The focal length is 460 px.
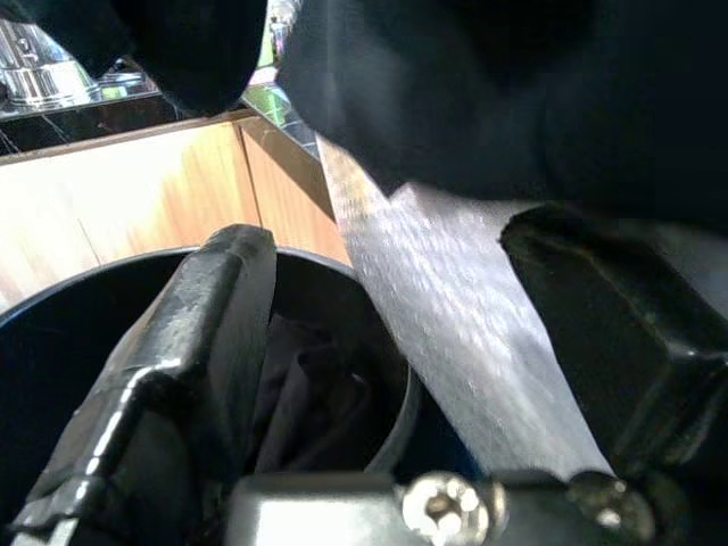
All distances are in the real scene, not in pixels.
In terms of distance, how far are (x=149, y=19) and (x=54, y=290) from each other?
0.226m

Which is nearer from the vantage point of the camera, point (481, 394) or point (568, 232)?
point (568, 232)

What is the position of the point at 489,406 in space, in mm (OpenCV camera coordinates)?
(45, 51, 159)

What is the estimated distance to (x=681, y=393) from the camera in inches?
2.26

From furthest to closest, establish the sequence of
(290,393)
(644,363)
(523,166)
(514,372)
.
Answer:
(290,393), (514,372), (523,166), (644,363)

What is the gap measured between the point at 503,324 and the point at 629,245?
0.056 m

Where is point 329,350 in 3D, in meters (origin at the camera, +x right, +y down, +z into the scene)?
(-0.024, 0.067, 0.343)

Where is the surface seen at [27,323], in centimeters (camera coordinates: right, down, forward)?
(-24.0, 4.6, 33.1)

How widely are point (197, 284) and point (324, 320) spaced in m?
0.302

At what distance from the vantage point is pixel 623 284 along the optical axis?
66 millimetres

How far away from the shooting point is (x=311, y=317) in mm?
376

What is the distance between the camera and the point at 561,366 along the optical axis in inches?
3.41

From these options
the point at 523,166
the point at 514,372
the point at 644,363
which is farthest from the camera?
the point at 514,372

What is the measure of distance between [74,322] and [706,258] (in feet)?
1.318

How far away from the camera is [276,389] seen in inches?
11.67

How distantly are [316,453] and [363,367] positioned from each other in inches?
3.17

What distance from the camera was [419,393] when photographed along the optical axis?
0.244 meters

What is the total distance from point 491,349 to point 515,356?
0.014m

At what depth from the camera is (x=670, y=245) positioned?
0.070 metres

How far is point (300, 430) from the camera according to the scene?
0.878 ft

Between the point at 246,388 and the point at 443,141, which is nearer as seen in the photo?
the point at 246,388

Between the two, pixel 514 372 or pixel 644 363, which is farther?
pixel 514 372

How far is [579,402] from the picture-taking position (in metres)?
0.081
